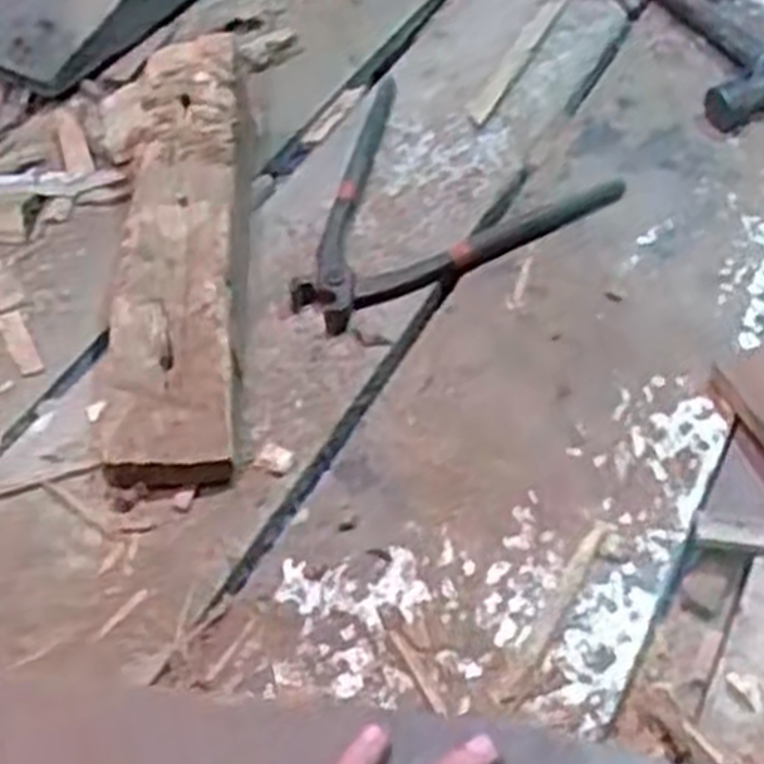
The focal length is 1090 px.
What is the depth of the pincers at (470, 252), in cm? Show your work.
Edge pixels: (378, 89), (622, 198)
Actual span ≈ 17.3 cm
Span in the image = √((622 - 378)² + (198 - 89)²) = 267 px
Distance = focal length × actual span / span in the image = 1090 × 17.3 / 267 = 70.6 cm
